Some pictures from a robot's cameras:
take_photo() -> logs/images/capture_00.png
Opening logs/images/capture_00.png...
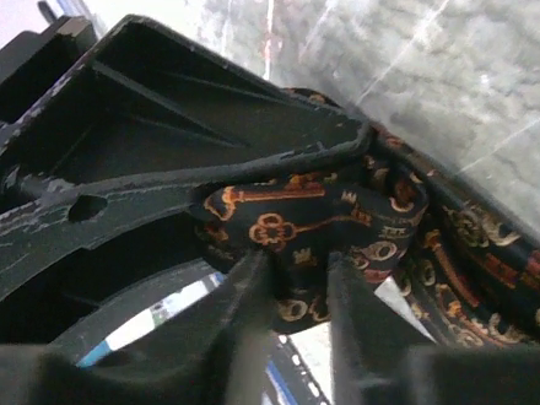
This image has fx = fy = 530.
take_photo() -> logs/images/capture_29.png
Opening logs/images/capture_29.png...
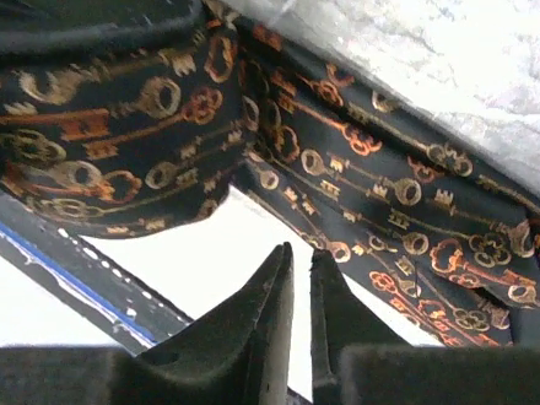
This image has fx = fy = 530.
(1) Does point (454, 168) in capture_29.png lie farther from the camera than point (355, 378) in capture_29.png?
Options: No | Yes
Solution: Yes
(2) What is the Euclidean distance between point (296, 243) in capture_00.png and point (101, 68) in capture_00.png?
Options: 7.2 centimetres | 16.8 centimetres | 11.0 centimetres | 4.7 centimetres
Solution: 7.2 centimetres
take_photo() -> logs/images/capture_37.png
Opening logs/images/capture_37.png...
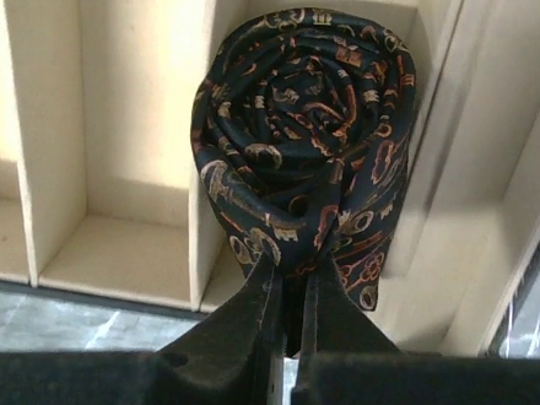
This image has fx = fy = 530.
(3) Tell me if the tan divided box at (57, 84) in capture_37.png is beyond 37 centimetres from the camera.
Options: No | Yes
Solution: No
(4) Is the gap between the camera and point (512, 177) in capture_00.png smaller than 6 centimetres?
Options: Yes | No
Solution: No
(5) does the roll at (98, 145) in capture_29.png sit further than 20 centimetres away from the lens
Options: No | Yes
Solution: No
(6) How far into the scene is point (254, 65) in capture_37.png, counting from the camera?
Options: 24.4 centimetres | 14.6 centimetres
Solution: 14.6 centimetres
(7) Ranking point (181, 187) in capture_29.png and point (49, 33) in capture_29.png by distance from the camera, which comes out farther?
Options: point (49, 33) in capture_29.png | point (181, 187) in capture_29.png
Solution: point (181, 187) in capture_29.png
